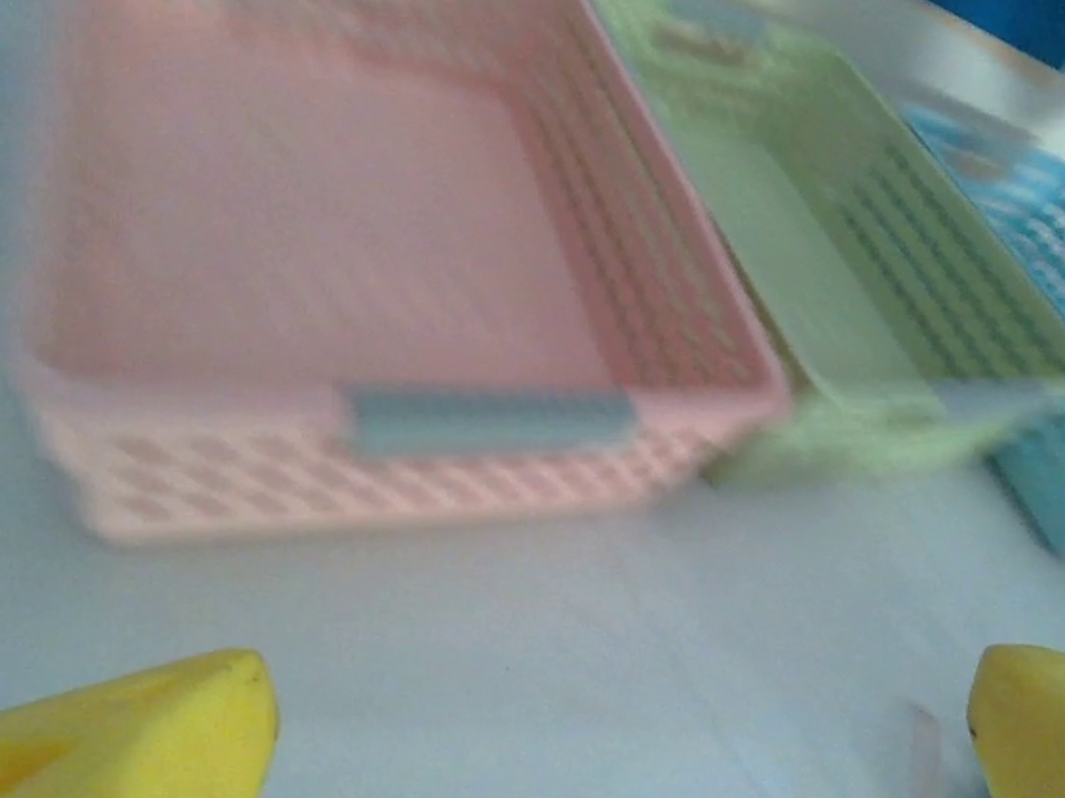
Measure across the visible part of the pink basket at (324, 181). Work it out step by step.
Physical size ≈ 21.3 cm
Edge pixels: (34, 252), (700, 209)
Size in the image = √((700 - 34)² + (252 - 209)²) = 667 px
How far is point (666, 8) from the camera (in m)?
0.430
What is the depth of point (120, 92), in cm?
30.3
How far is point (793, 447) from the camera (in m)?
0.304
